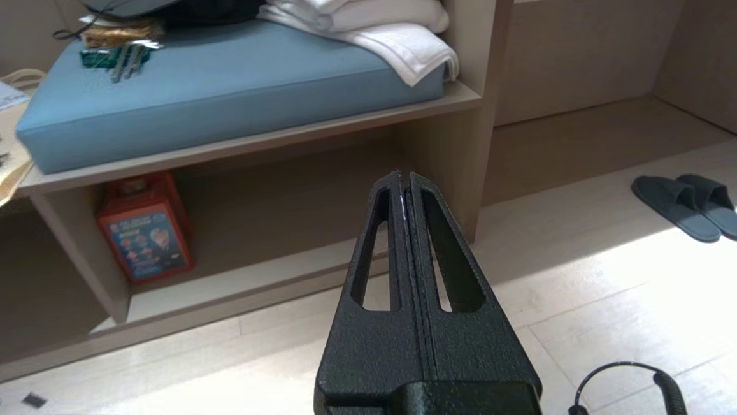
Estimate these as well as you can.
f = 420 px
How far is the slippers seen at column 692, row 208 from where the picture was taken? Roughly 1154 mm.
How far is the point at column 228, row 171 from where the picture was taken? Roughly 1234 mm.
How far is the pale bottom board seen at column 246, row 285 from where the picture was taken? Roughly 910 mm.
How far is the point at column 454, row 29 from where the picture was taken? Roughly 843 mm.
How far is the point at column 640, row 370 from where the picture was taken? Roughly 814 mm.
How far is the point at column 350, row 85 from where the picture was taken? Roughly 731 mm.
